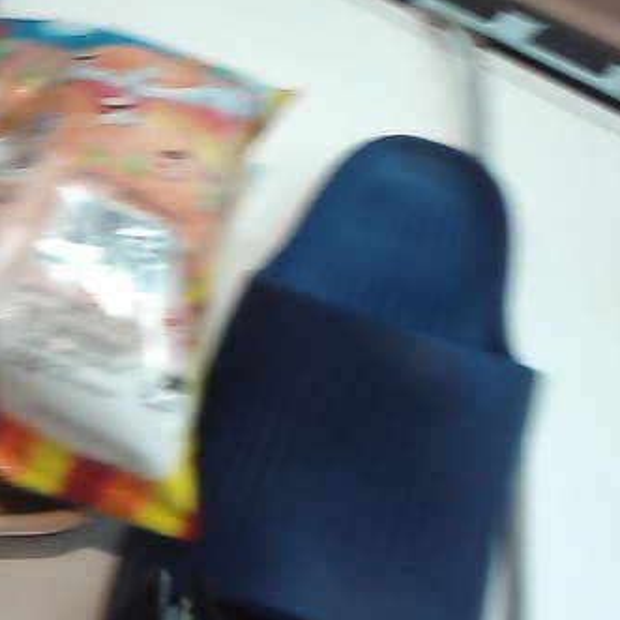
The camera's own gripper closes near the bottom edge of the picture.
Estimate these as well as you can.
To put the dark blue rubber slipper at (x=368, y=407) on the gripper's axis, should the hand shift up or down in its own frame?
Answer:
down
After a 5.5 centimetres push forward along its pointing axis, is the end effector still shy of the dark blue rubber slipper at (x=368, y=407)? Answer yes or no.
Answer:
yes
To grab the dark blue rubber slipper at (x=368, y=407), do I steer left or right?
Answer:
right
